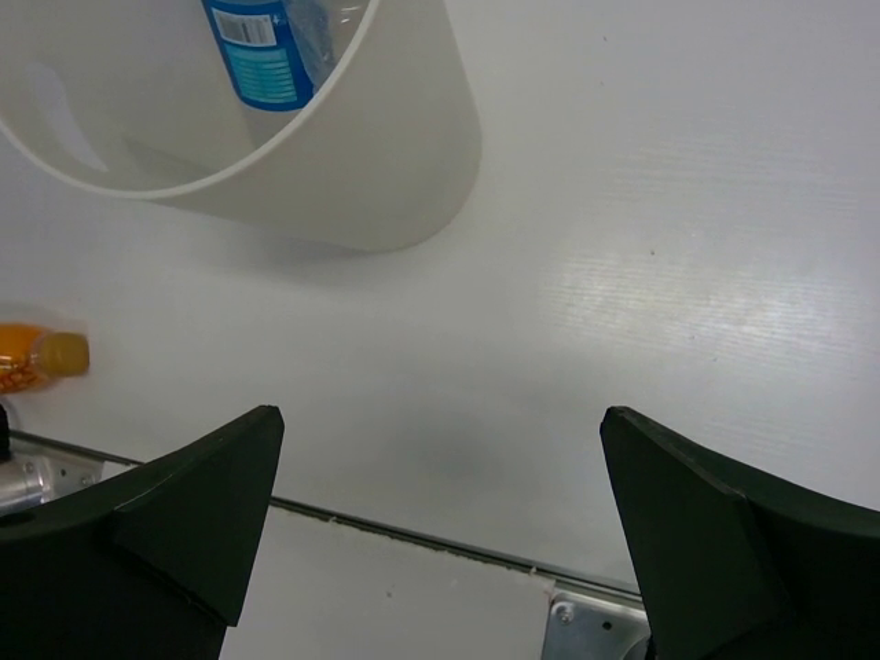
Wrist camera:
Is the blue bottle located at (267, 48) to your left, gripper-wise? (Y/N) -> Y
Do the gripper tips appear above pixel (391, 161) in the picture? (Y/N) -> N.
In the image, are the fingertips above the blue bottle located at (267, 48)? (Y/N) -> N.
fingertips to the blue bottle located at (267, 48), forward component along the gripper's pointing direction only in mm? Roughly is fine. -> Along where the gripper points, the separation between its tips and the blue bottle located at (267, 48) is 218 millimetres.
